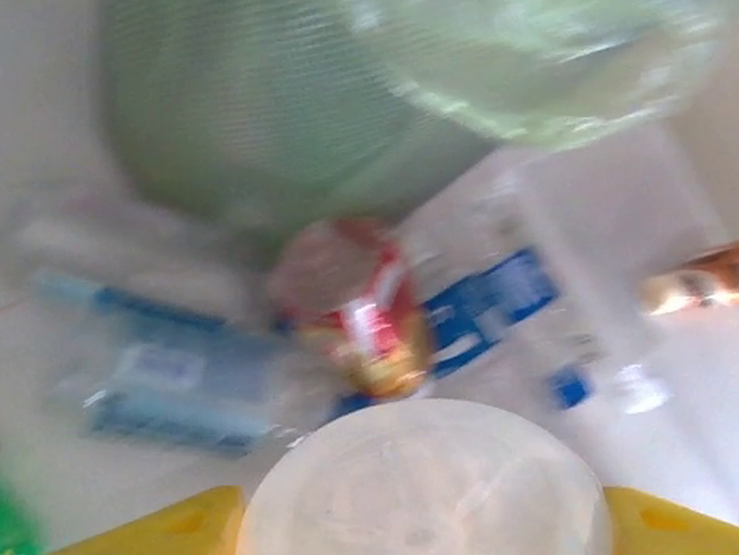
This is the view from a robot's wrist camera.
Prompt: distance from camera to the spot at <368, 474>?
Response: Roughly 3.4 in.

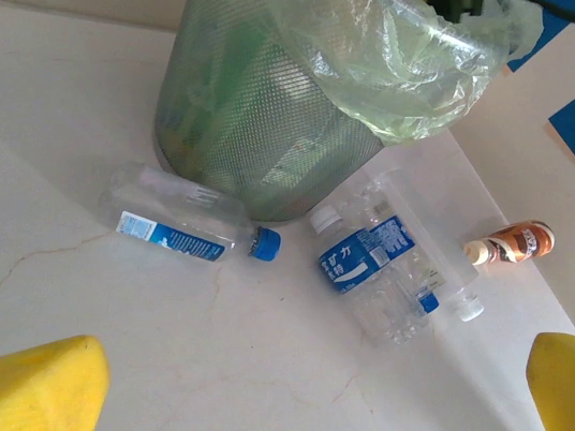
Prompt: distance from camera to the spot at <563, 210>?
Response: Roughly 27.9 in.

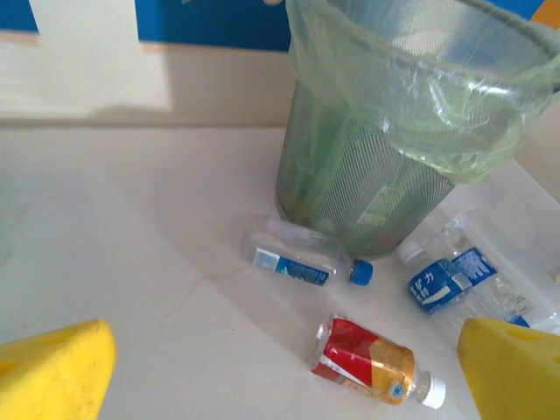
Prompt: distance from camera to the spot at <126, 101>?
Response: Roughly 22.0 in.

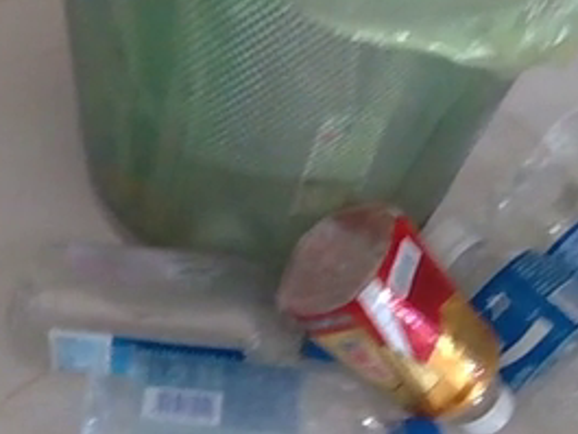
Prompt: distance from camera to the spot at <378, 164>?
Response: Roughly 14.8 in.

